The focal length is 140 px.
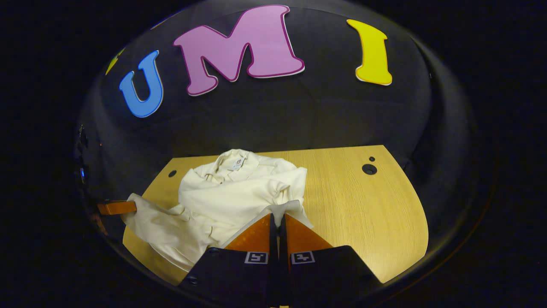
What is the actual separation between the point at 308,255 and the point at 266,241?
36 millimetres

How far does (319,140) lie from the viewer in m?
0.487

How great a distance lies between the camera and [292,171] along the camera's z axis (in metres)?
0.399

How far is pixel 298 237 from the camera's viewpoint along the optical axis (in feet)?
0.297

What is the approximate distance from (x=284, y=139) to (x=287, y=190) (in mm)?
237

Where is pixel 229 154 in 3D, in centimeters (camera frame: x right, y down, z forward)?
(-18.4, -1.3, 54.0)

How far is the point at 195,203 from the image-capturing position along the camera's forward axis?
1.056ft

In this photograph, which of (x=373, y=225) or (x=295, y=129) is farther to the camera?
(x=295, y=129)

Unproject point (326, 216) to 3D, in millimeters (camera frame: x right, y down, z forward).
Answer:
(127, 162, 288)

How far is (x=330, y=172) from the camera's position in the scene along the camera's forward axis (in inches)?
16.25

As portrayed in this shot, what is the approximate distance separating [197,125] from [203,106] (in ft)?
0.328

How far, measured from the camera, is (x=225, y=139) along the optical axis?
0.506 m

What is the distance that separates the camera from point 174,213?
0.992 feet

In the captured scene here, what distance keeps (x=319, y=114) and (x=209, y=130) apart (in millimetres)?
397

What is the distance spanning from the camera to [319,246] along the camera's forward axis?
7.4cm

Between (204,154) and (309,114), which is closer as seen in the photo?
(309,114)

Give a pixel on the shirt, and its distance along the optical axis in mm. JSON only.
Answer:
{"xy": [230, 192], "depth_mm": 341}

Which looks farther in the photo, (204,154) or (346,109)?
(204,154)

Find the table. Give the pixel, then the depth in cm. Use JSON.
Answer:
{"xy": [363, 205], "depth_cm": 28.5}
